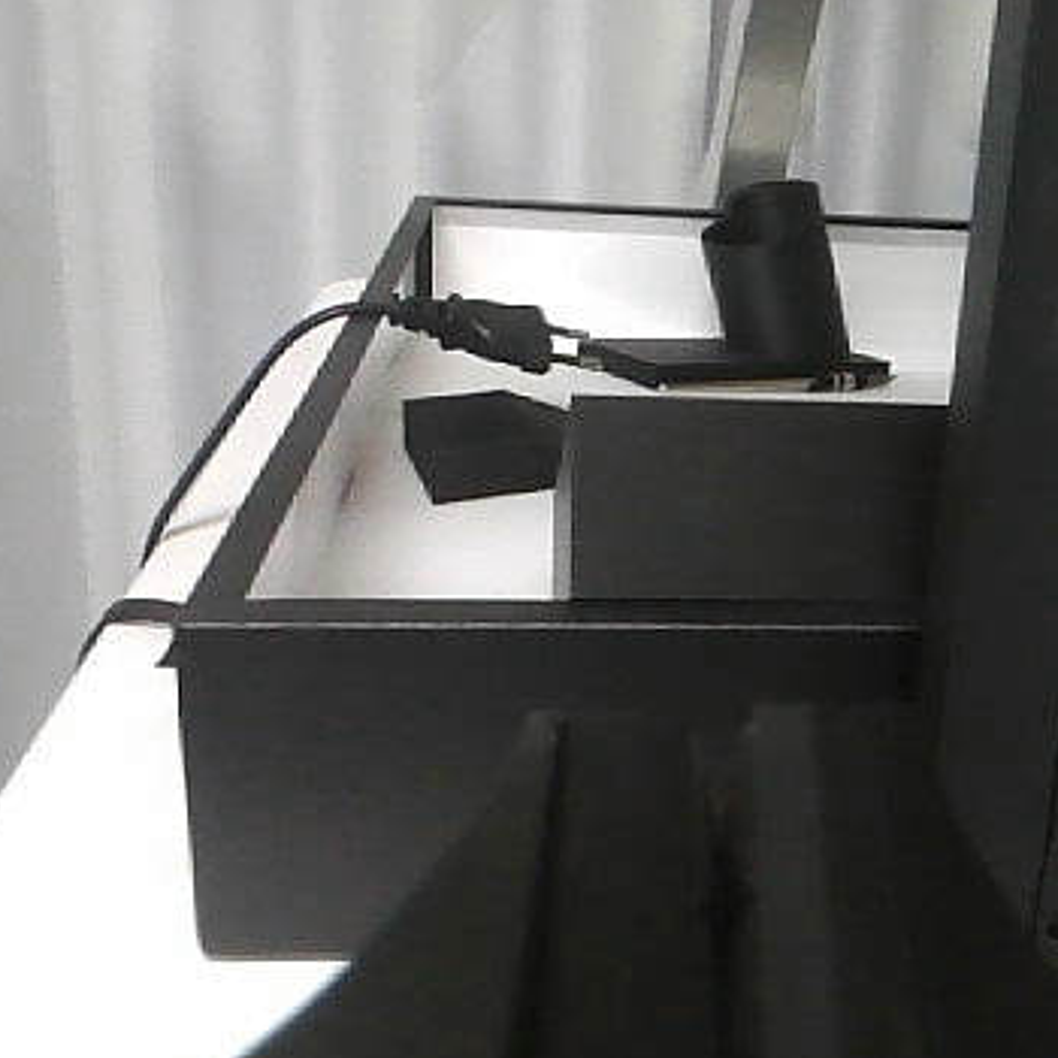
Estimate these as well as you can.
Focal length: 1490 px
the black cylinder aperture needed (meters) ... 0.05
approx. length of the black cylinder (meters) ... 0.07
